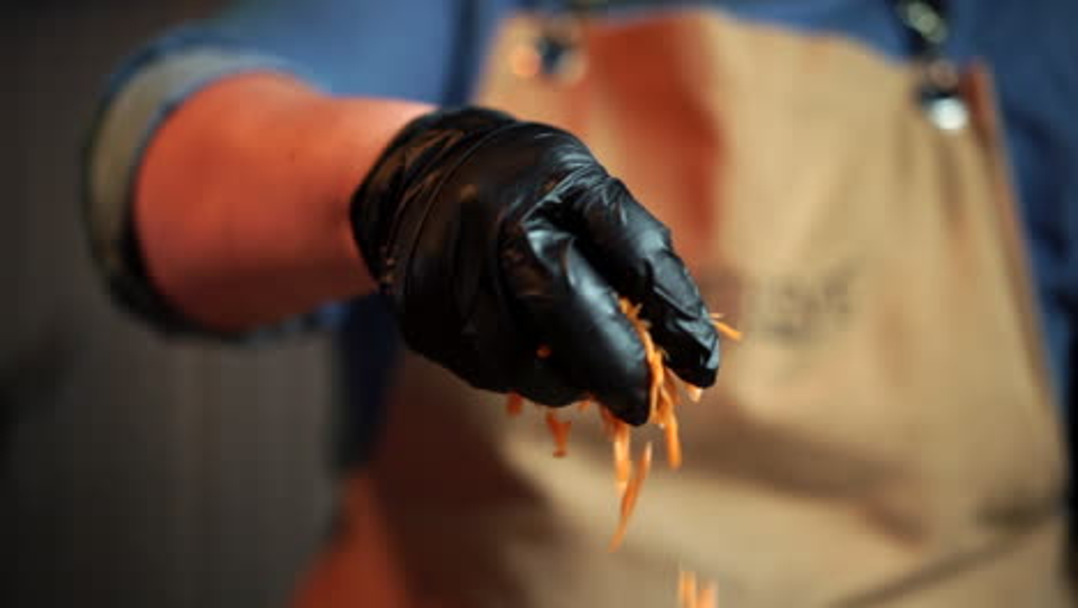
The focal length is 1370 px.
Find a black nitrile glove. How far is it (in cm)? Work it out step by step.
Location: (528, 261)
Opposite edges: (376, 164), (708, 385)
Apparent size = √((708 - 376)² + (385 - 164)²) = 399 px
True size ≈ 14.1 cm
Depth = focal length × true size / apparent size = 1370 × 14.1 / 399 = 48.4 cm
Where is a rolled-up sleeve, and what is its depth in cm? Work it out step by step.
Location: (130, 143)
Opposite edges: (111, 291), (185, 31)
Apparent size = √((185 - 111)² + (291 - 31)²) = 270 px
True size ≈ 14.3 cm
Depth = focal length × true size / apparent size = 1370 × 14.3 / 270 = 72.6 cm
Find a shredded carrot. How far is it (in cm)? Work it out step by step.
Location: (632, 494)
Opposite edges: (613, 549), (650, 443)
Apparent size = √((650 - 613)² + (549 - 443)²) = 112 px
True size ≈ 4.4 cm
Depth = focal length × true size / apparent size = 1370 × 4.4 / 112 = 53.8 cm
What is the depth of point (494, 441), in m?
0.75
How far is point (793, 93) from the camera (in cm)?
81.6
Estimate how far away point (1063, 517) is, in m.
0.81
